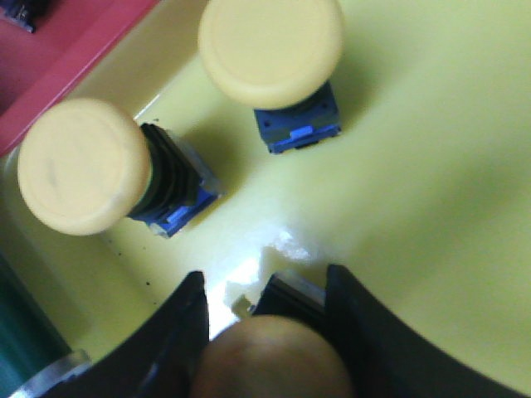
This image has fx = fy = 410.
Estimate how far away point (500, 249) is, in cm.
16.0
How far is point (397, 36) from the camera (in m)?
0.17
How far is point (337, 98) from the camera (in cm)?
17.7
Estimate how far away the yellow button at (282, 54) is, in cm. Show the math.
Actual size ~ 3.6 cm
Endpoints: (201, 54), (340, 54)
Apparent size = 340 - 201 = 139 px
Distance from the camera = focal length * actual size / apparent size = 410 * 3.6 / 139 = 10.6 cm
